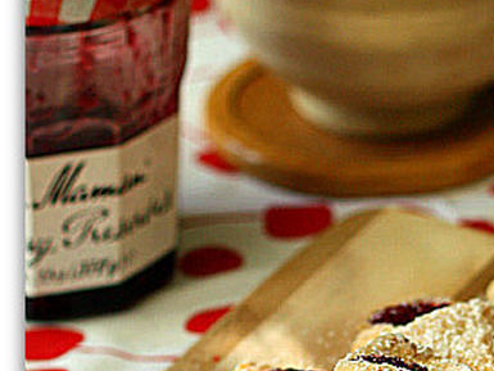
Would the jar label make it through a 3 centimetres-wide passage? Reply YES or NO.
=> NO
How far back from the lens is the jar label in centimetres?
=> approx. 55.6 centimetres
